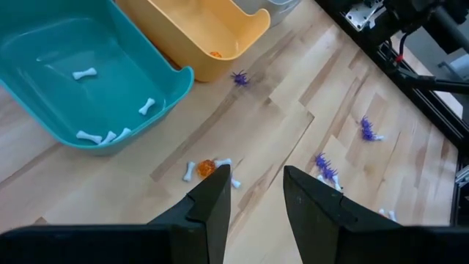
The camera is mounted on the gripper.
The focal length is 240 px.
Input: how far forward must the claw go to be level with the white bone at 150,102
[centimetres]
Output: In the pointing direction, the distance still to close between the jaws and the white bone at 150,102 is 20.3 centimetres.
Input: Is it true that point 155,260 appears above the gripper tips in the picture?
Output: No.
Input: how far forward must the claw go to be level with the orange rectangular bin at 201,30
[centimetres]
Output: In the pointing direction, the distance still to close between the jaws and the orange rectangular bin at 201,30 is 32.0 centimetres.
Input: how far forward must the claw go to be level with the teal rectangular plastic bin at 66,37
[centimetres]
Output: In the pointing direction, the distance still to close between the jaws and the teal rectangular plastic bin at 66,37 is 21.8 centimetres.
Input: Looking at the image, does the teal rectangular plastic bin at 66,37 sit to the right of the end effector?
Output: No.
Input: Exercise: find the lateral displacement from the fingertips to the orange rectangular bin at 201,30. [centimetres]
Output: The side-to-side move that centers the gripper on the orange rectangular bin at 201,30 is 6.9 centimetres to the left.
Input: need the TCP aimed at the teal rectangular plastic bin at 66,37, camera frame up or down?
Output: In image space, the end effector points at the teal rectangular plastic bin at 66,37 after moving up.
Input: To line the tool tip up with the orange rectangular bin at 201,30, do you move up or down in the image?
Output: In the wrist camera frame, the gripper points at the orange rectangular bin at 201,30 by going up.
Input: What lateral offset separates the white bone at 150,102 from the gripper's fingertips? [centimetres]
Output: The lateral move that lines the hand up with the white bone at 150,102 is 12.1 centimetres to the left.
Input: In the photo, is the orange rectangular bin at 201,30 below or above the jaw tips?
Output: The orange rectangular bin at 201,30 appears above the jaw tips in the photo.
